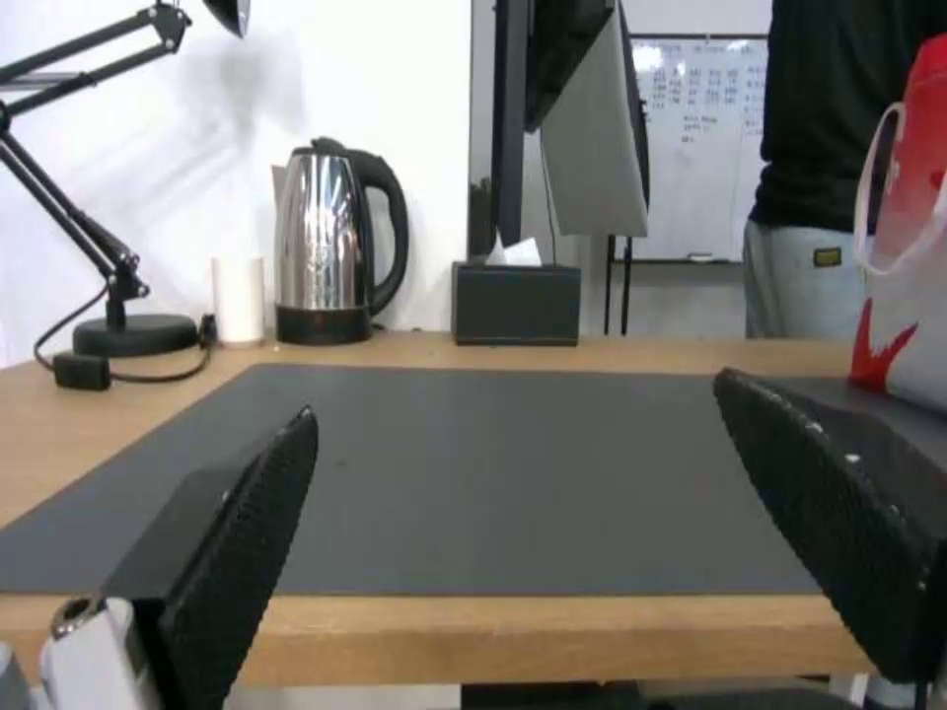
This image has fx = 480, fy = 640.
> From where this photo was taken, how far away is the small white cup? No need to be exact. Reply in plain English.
Relative to the camera, the small white cup sits at a depth of 66 cm.
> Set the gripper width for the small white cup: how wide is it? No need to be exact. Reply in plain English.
The physical width of the small white cup comes out to 6 cm.
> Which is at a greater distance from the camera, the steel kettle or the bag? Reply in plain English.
Ranking the steel kettle and the bag by depth, the farther comes out as the steel kettle.
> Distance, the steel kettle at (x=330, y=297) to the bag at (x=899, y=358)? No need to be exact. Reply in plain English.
As the crow flies, the steel kettle at (x=330, y=297) to the bag at (x=899, y=358) is 71 cm.
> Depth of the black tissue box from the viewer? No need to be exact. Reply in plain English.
Measured from the camera, the black tissue box is 75 cm away.
